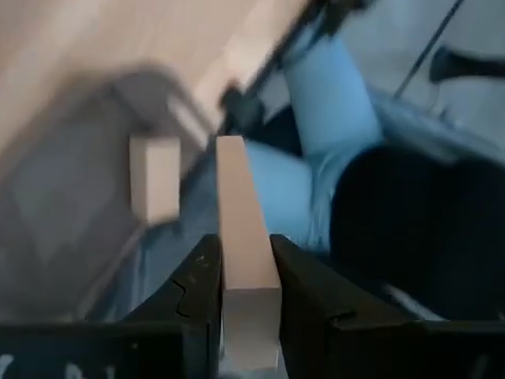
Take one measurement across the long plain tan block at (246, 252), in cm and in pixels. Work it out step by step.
Actual size ~ 1.3 cm
Opposite edges: (222, 254), (272, 251)
Apparent size = sqrt((272 - 222)**2 + (254 - 251)**2) = 50 px
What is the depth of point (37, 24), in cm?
20.3
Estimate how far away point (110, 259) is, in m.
0.29
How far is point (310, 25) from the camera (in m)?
0.34
